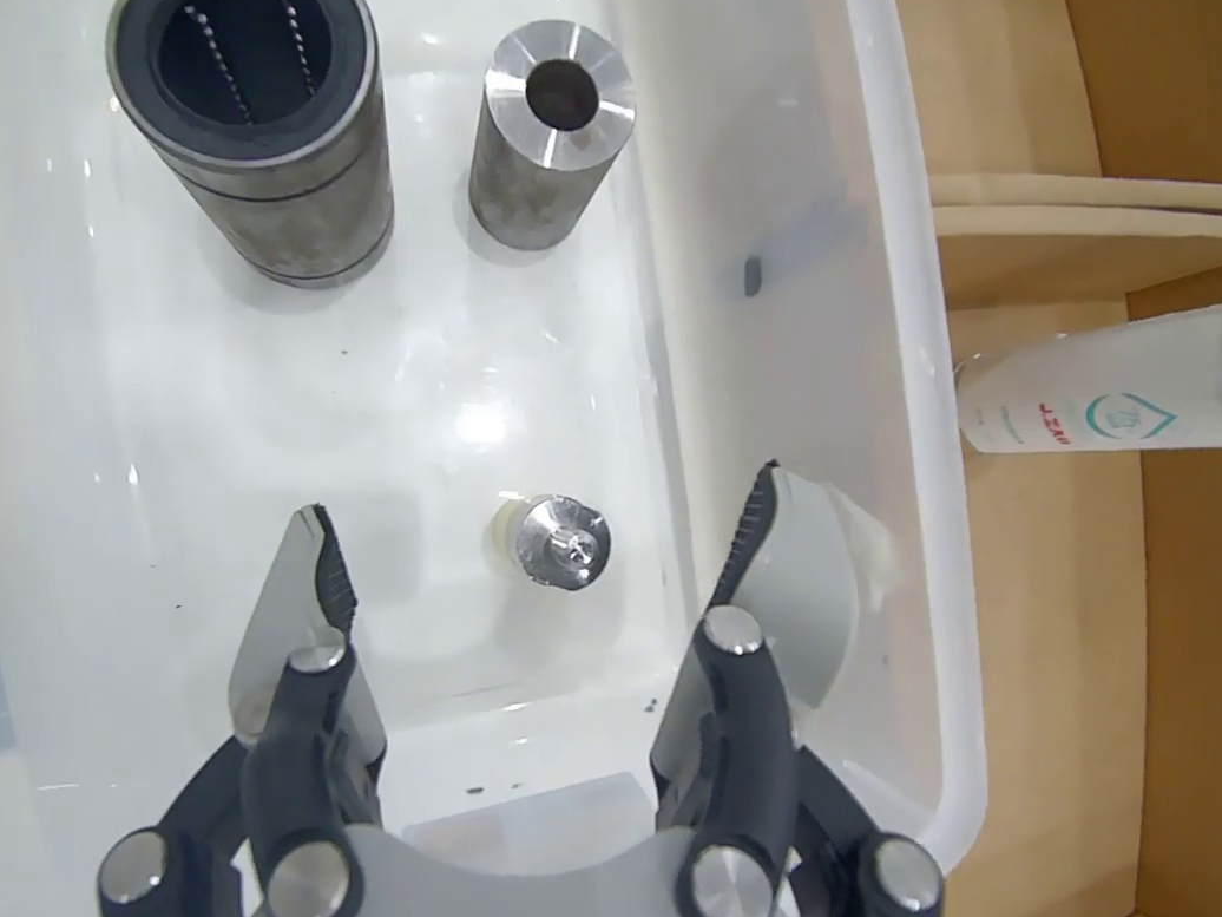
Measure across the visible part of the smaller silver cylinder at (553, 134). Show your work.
True size ≈ 6.0 cm
Opposite edges: (534, 250), (572, 21)
Size in pixels = √((572 − 534)² + (250 − 21)²) = 232 px
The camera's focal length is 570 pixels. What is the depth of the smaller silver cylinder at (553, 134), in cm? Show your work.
Depth = focal length × true size / size in pixels = 570 × 6.0 / 232 = 14.7 cm
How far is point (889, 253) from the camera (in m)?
0.101
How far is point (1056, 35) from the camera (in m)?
0.219
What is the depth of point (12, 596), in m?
0.161
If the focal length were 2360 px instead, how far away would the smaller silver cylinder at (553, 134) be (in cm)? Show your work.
Depth = focal length × true size / size in pixels = 2360 × 6.0 / 232 = 61.0 cm
